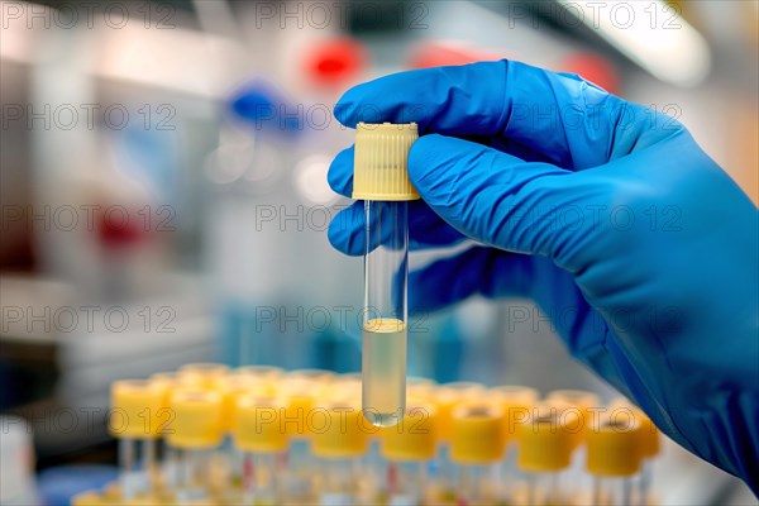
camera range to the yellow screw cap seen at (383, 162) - 376 mm
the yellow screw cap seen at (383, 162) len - 23 mm
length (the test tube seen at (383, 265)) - 93 mm
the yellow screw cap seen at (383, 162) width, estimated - 16 mm
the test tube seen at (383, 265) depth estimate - 400 mm
